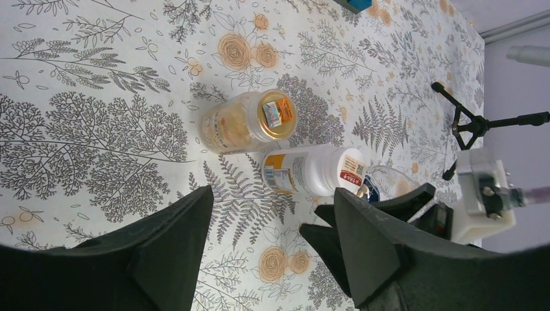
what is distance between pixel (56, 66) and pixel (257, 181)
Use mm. 200 mm
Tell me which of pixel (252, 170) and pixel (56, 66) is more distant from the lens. pixel (252, 170)
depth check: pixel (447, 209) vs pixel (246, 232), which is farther pixel (246, 232)
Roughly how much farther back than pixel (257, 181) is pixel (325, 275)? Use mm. 54 mm
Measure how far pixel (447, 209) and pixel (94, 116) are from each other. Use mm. 304 mm
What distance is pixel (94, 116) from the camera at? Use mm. 221 mm
